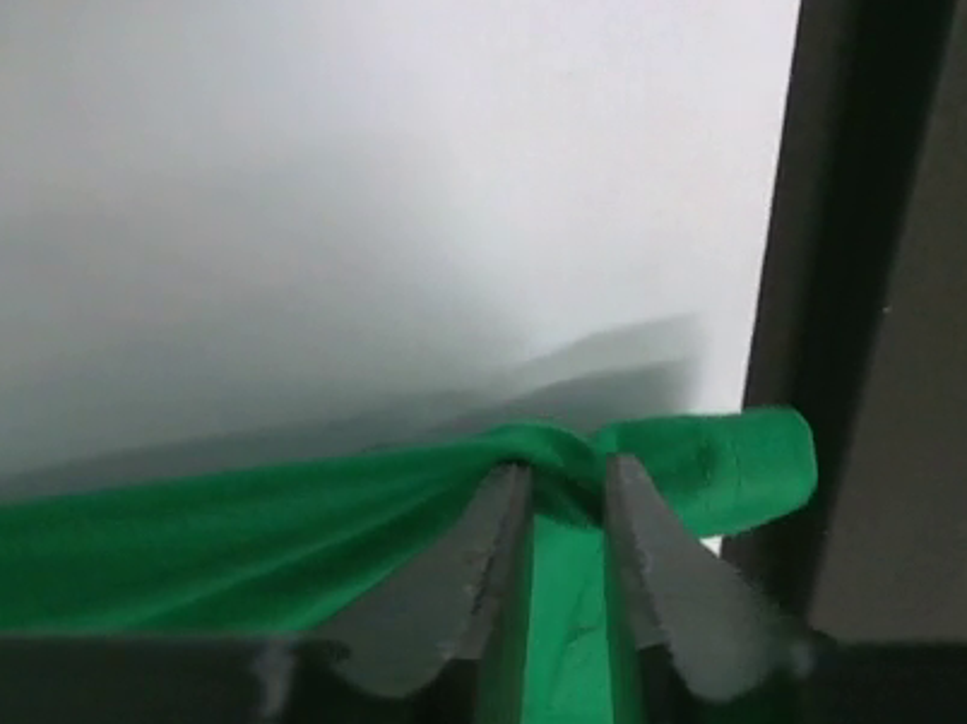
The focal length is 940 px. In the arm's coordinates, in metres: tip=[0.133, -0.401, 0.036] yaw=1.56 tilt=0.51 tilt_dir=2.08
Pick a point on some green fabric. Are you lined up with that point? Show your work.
Green fabric: at (162, 542)
Where the gripper would land: (503, 377)
Error right in the picture ≈ -0.060 m
Error up in the picture ≈ -0.007 m
Picture right, in the arm's axes = (cos(yaw), sin(yaw)) = (cos(1.56), sin(1.56)) = (0.011, 1.000)
Picture up, in the arm's axes = (-sin(yaw), cos(yaw)) = (-1.000, 0.011)
Move = error right × picture right + error up × picture up = -0.060 × (0.011, 1.000) + (-0.007) × (-1.000, 0.011) = (0.006, -0.060) m
New position = tip + move = (0.133, -0.401) + (0.006, -0.060) = (0.139, -0.461) m
Length of the move = √(0.006² + (-0.060)²) = 0.060 m
Lined up (within 0.02 m)? 0.060 ≥ 0.02, so no
